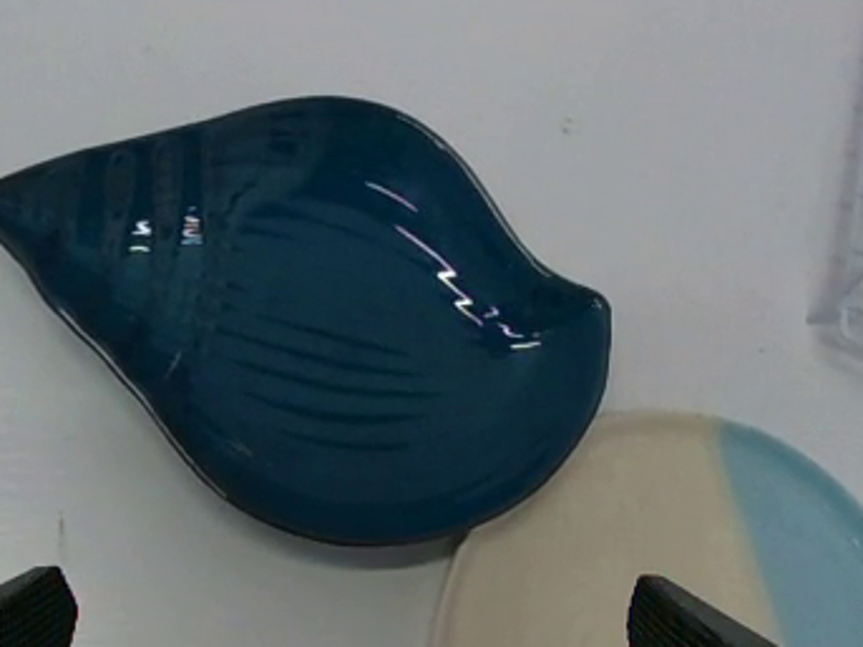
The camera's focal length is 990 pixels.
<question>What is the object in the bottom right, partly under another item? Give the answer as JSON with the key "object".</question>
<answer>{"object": "round beige and light blue plate"}</answer>
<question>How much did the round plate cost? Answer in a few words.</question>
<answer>Can't tell from the photo.</answer>
<question>From this vantage point, how far off is the dark blue leaf-shaped dish at (x=315, y=315)?</question>
<answer>13.6 in.</answer>
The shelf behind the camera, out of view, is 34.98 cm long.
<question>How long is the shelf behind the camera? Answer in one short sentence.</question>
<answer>The shelf is 34.98 cm long.</answer>
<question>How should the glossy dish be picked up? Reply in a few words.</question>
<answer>Grip its rim gently.</answer>
